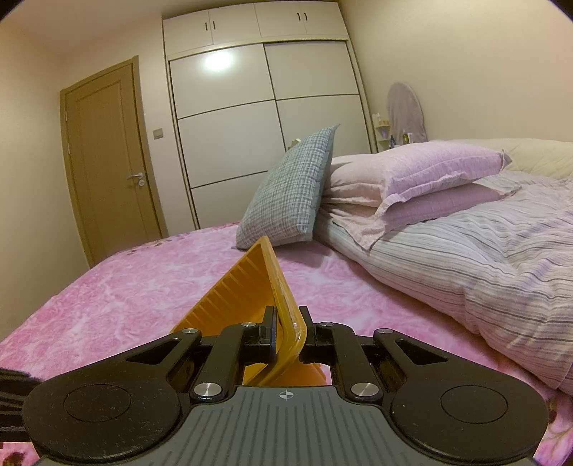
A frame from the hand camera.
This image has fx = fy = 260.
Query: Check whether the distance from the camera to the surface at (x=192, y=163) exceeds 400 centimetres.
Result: No.
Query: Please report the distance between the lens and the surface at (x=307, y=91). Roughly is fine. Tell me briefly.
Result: The scene depth at the surface at (x=307, y=91) is 215 centimetres.
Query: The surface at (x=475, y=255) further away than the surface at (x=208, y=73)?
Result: No.
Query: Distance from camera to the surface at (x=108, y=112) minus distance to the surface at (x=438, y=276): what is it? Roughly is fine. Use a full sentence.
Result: Taking the surface at (x=438, y=276) as the reference, the surface at (x=108, y=112) is farther away by 150 centimetres.
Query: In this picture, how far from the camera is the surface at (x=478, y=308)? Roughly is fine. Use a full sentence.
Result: The estimated depth of the surface at (x=478, y=308) from the camera is 23 centimetres.
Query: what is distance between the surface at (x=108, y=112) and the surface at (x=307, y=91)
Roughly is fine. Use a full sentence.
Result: The segment joining the surface at (x=108, y=112) and the surface at (x=307, y=91) has a length of 184 centimetres.
